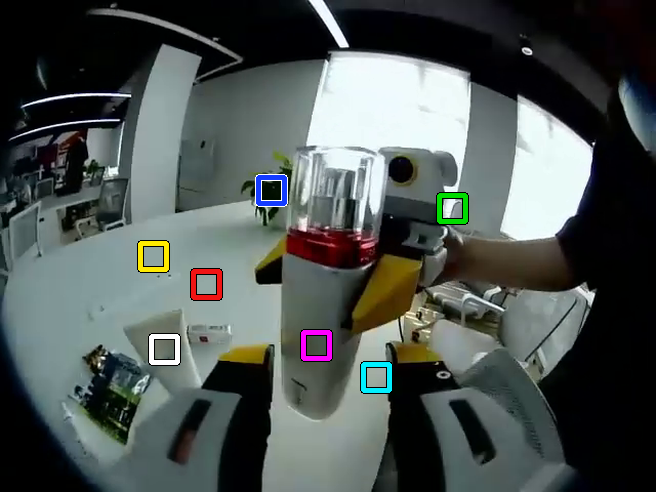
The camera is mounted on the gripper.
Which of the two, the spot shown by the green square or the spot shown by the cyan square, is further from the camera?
the spot shown by the green square

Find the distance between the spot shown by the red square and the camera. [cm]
approx. 47.8 cm

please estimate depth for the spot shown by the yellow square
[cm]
approx. 51.6 cm

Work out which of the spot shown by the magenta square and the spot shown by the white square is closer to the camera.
the spot shown by the magenta square

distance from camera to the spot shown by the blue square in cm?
approx. 92.6 cm

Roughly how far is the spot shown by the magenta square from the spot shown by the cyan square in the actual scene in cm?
approx. 30.5 cm

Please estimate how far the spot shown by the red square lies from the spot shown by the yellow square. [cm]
approx. 26.4 cm

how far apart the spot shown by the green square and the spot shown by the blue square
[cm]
approx. 194.6 cm

